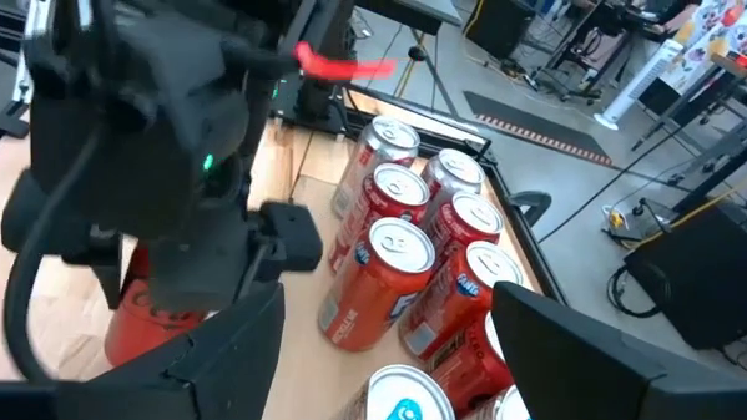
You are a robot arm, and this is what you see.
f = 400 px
The red can at (384, 274) lies at roughly 293 mm from the camera.
